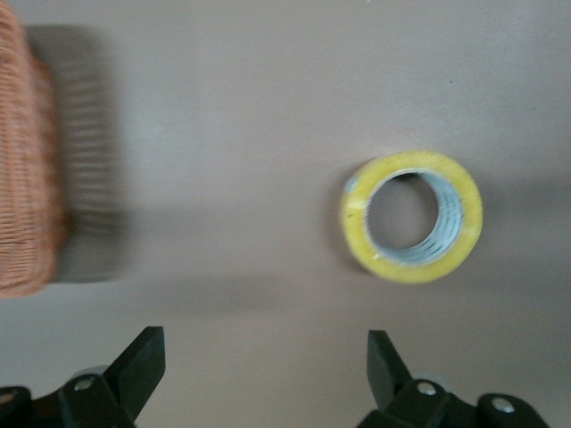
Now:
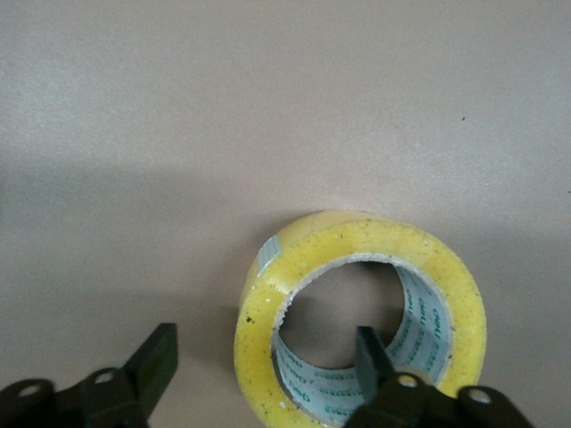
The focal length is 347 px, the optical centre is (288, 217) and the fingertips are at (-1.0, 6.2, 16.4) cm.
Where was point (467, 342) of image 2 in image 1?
[471, 206]
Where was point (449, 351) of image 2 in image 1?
[461, 213]
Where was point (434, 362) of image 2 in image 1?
[455, 223]
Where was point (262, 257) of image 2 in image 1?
[348, 187]
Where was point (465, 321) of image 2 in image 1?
[466, 194]
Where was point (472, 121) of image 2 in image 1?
[457, 82]
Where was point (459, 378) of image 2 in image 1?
[470, 227]
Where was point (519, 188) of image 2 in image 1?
[498, 115]
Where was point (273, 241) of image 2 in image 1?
[352, 179]
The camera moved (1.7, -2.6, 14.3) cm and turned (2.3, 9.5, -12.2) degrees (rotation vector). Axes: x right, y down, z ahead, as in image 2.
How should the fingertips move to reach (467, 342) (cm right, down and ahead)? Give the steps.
Same point in image 1: (471, 206)
Lens distortion: small
With the camera's turn undone = (471, 206) rotated by (-2.3, -9.5, 12.2) degrees = (400, 251)
Shift in y = 251 - 342 = -91 px
Pixels from centre = 251 - 217 = 34 px
Depth = (focal length × move down - pixels from centre × move ahead) / shift = (347 × (-2.6) - 34 × 14.3) / (-91) = (-902.2 - 486.2) / (-91) = -1388.4 / (-91) = 15.3 cm
Right of the camera = (x - centre x) × depth / focal length = (467 - 288) × 15.3 / 347 = 7.9 cm
Down from the camera = (y - centre y) × depth / focal length = (342 - 217) × 15.3 / 347 = 5.5 cm
From the fingertips = (right, down, depth) - fingertips = (7.9, 5.5, 15.3) - (-1.0, 6.2, 16.4) = (8.9, -0.7, -1.1) cm
Between the fingers? no
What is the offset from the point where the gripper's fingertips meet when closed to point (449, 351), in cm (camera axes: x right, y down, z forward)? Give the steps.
Same point in image 1: (461, 213)
Lens distortion: small
With the camera's turn undone = (461, 213) rotated by (-2.3, -9.5, 12.2) degrees = (391, 255)
Shift in y = 255 - 351 = -96 px
Pixels from centre = 255 - 217 = 38 px
Depth = (focal length × move down - pixels from centre × move ahead) / shift = (347 × (-2.6) - 38 × 14.3) / (-96) = (-902.2 - 543.4) / (-96) = -1445.6 / (-96) = 15.1 cm
Right of the camera = (x - centre x) × depth / focal length = (449 - 288) × 15.1 / 347 = 7.0 cm
Down from the camera = (y - centre y) × depth / focal length = (351 - 217) × 15.1 / 347 = 5.8 cm
From the fingertips = (right, down, depth) - fingertips = (7.0, 5.8, 15.1) - (-1.0, 6.2, 16.4) = (8.0, -0.4, -1.3) cm
Between the fingers? no
